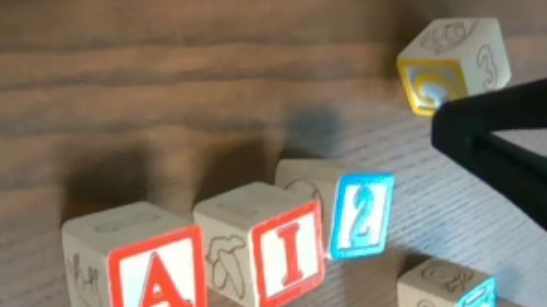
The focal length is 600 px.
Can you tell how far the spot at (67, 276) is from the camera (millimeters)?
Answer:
Roughly 172 millimeters.
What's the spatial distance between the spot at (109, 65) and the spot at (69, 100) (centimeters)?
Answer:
My estimate is 1.6 centimeters.
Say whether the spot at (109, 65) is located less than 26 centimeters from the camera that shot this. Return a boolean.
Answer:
True
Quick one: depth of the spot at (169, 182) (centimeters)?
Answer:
Maybe 19.3 centimeters.
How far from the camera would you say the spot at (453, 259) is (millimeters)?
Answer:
Looks like 318 millimeters.
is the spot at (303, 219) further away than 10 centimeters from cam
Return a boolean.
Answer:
True
